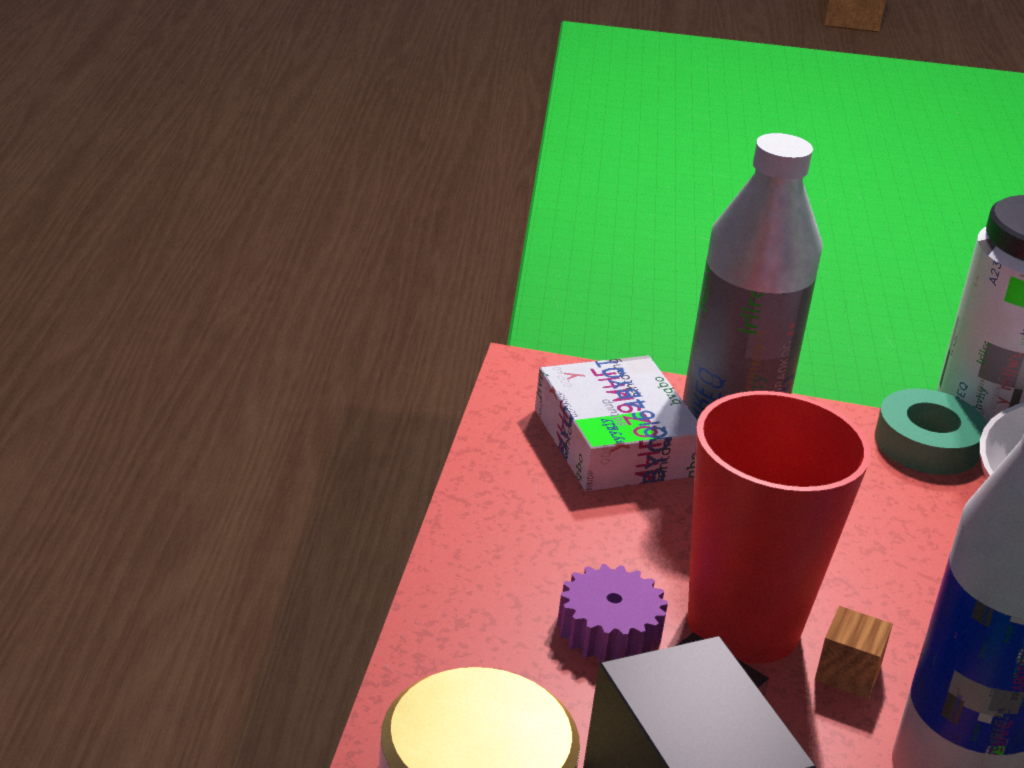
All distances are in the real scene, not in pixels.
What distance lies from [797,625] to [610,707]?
0.174m

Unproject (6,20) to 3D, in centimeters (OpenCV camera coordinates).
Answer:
(-105.5, -75.8, 342.3)

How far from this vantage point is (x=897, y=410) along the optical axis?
0.969 m

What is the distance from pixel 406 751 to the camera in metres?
0.682

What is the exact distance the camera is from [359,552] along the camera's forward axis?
2.051 metres

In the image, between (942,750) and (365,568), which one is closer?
(942,750)

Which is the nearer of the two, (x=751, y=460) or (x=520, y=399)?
(x=751, y=460)

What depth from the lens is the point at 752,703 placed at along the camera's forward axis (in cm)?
64.2

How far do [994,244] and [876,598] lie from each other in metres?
0.232

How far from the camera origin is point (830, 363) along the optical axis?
105.0 centimetres

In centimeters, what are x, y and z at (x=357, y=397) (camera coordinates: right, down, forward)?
(-22.1, 1.9, 234.4)

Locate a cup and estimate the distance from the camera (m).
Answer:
(764, 524), 0.742 m

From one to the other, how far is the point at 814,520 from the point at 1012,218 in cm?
29.5

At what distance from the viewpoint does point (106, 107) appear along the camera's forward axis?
3.101m

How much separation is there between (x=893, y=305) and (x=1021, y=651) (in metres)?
0.482

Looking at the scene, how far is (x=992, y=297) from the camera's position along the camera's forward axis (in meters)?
0.947

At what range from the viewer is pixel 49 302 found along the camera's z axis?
2.490 m

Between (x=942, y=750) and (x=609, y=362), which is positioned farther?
(x=609, y=362)
